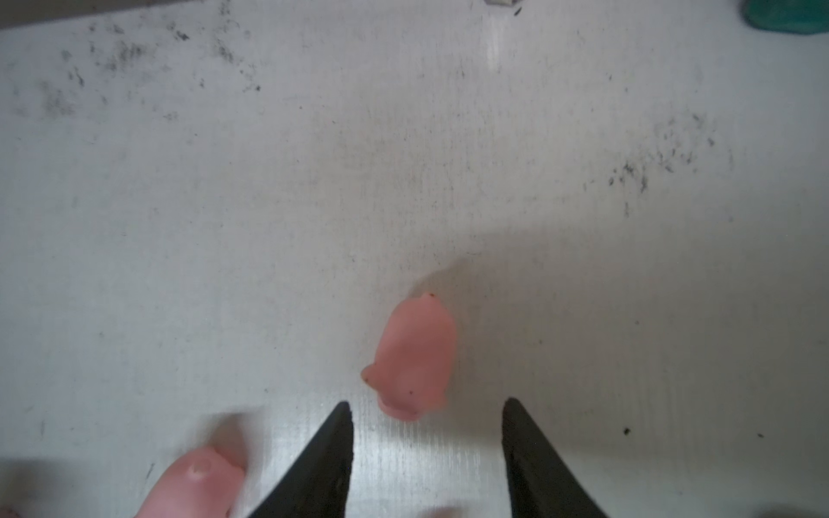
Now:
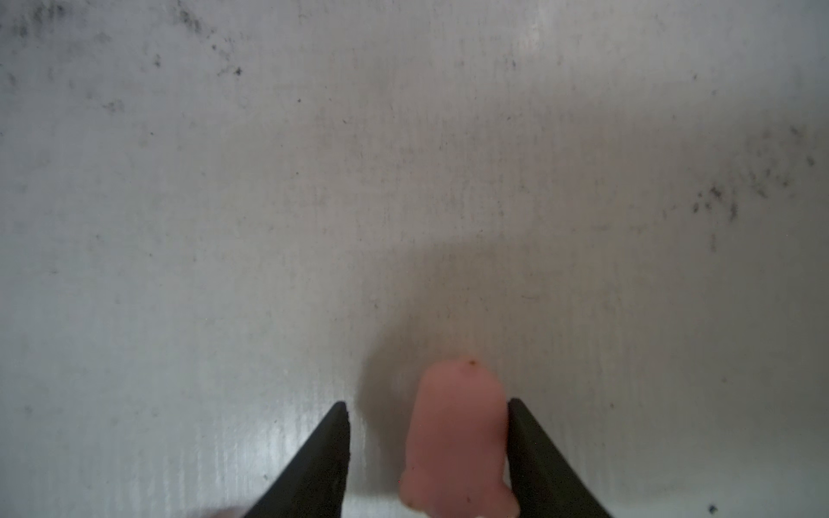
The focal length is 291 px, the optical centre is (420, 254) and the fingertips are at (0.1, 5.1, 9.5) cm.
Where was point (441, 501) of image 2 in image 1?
[391, 391]
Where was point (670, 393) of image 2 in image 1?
[589, 332]
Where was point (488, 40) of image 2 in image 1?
[443, 57]
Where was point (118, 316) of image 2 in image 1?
[166, 266]
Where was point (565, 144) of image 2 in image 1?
[503, 134]
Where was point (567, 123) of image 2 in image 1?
[505, 117]
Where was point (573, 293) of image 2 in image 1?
[508, 250]
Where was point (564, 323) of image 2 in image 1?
[500, 274]
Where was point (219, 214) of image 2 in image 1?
[240, 191]
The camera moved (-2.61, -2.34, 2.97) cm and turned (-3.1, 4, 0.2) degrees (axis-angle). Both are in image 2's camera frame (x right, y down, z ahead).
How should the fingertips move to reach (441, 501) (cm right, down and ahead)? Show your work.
In image 1: (391, 391)
Lens distortion: small
Corrected for the turn = (391, 391) rotated by (3.1, -4, -0.2) degrees = (372, 374)
Disparity in y = 374 - 501 = -127 px
Pixels from centre = 374 - 254 = 120 px
Depth = (focal length × move down - pixels from centre × move ahead) / disparity = (291 × (-2.34) - 120 × 2.97) / (-127) = (-680.94 - 356.4) / (-127) = -1037.34 / (-127) = 8.2 cm
Right of the camera ≈ 0.6 cm
Down from the camera ≈ 6.5 cm
Offset = (right, down, depth) - fingertips = (0.6, 6.5, 8.2) - (0.1, 5.1, 9.5) = (0.5, 1.4, -1.3) cm
Would the fingertips close on that exact spot? yes
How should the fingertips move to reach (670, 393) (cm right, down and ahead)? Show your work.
In image 1: (589, 332)
Lens distortion: small
Corrected for the turn = (589, 332) rotated by (3.1, -4, -0.2) degrees = (561, 312)
Disparity in x = 561 - 670 = -109 px
Pixels from centre = 561 - 420 = 141 px
Depth = (focal length × move right - pixels from centre × move ahead) / disparity = (291 × (-2.61) - 141 × 2.97) / (-109) = (-759.51 - 418.77) / (-109) = -1178.28 / (-109) = 10.8 cm
Right of the camera ≈ 9.3 cm
Down from the camera ≈ 4.8 cm
Offset = (right, down, depth) - fingertips = (9.3, 4.8, 10.8) - (0.1, 5.1, 9.5) = (9.2, -0.3, 1.3) cm
Would the fingertips close on that exact spot? no
